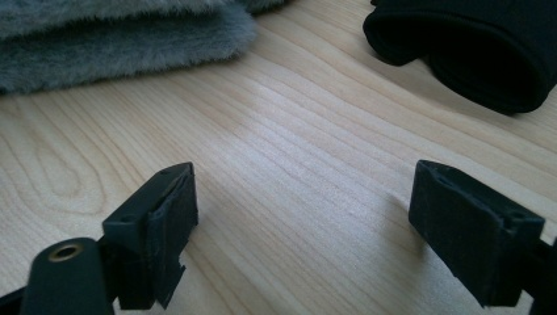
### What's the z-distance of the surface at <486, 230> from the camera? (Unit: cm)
6.1

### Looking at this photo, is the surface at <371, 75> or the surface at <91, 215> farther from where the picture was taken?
surface at <371, 75>

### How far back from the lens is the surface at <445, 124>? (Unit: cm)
12.3

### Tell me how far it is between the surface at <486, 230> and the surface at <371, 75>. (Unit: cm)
9.4

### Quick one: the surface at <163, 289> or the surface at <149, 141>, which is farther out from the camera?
surface at <149, 141>

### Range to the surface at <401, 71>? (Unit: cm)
13.8

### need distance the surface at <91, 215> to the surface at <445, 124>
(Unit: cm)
14.7

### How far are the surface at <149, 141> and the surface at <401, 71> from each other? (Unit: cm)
12.1

